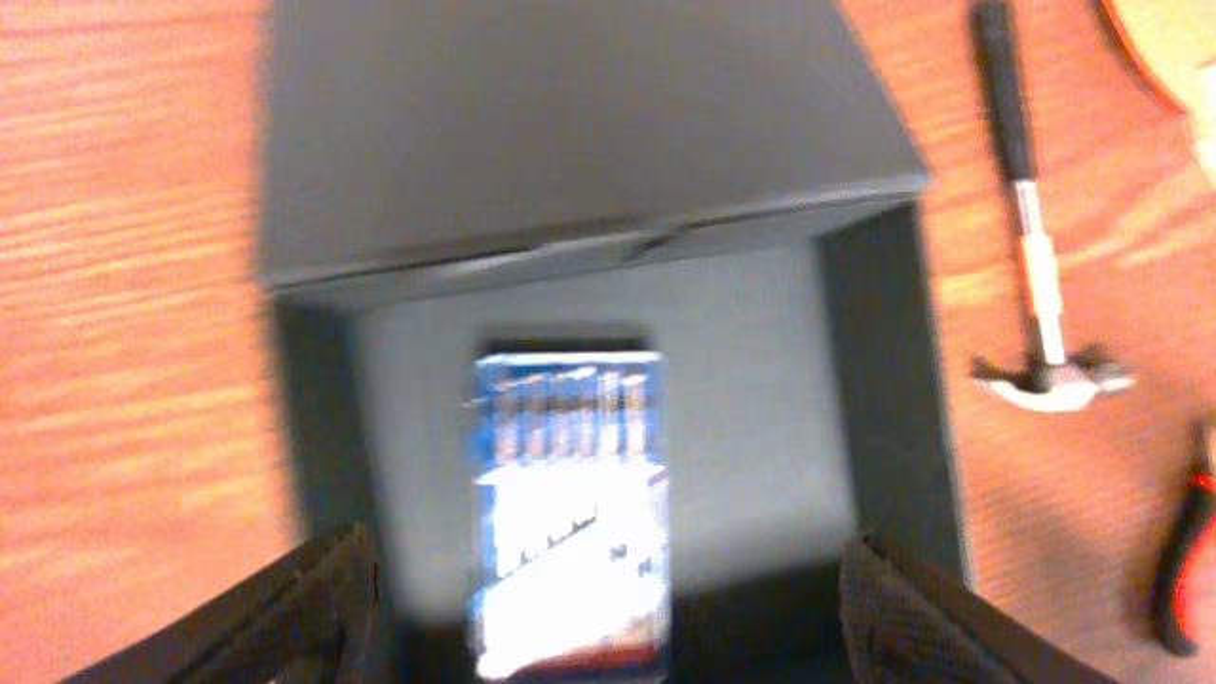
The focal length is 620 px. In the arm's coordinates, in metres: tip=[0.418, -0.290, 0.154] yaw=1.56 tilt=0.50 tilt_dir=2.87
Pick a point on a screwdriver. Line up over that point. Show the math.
Screwdriver: at (1180, 618)
Going straight down, the gripper lands at: (557, 438)
Error right in the image ~ 0.283 m
Error up in the image ~ -0.084 m
Image right, in the arm's axes = (cos(yaw), sin(yaw)) = (cos(1.56), sin(1.56)) = (0.011, 1.000)
Image up, in the arm's axes = (-sin(yaw), cos(yaw)) = (-1.000, 0.011)
Move = error right * image right + error up * image up = 0.283 * (0.011, 1.000) + (-0.084) * (-1.000, 0.011) = (0.087, 0.282) m
Goal = tip + move = (0.418, -0.290) + (0.087, 0.282) = (0.505, -0.008) m
Distance to move = sqrt(0.087**2 + 0.282**2) = 0.295 m
Lined up before moving (within 0.02 m)? 0.295 >= 0.02, so no
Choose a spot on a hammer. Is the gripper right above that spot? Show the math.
Hammer: at (1061, 382)
Going straight down, the gripper lands at: (557, 438)
Error right in the image ~ 0.220 m
Error up in the image ~ 0.022 m
Image right, in the arm's axes = (cos(yaw), sin(yaw)) = (cos(1.56), sin(1.56)) = (0.011, 1.000)
Image up, in the arm's axes = (-sin(yaw), cos(yaw)) = (-1.000, 0.011)
Move = error right * image right + error up * image up = 0.220 * (0.011, 1.000) + 0.022 * (-1.000, 0.011) = (-0.020, 0.220) m
Goal = tip + move = (0.418, -0.290) + (-0.020, 0.220) = (0.398, -0.070) m
Distance to move = sqrt((-0.020)**2 + 0.220**2) = 0.221 m
Lined up (within 0.02 m)? 0.221 >= 0.02, so no
